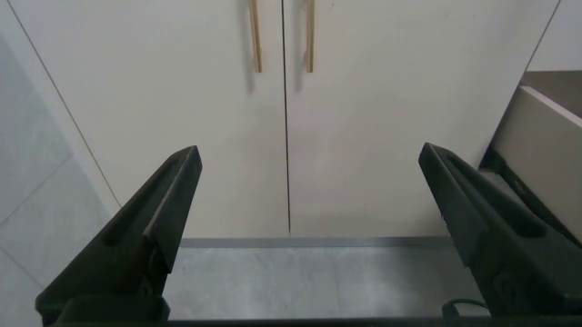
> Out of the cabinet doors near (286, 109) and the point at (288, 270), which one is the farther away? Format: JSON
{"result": "point at (288, 270)"}
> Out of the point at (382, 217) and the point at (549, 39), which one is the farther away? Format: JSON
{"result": "point at (382, 217)"}
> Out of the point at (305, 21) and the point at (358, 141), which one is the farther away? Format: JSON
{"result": "point at (358, 141)"}
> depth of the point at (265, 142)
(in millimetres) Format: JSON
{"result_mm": 573}
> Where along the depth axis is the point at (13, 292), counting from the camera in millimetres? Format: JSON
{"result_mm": 472}
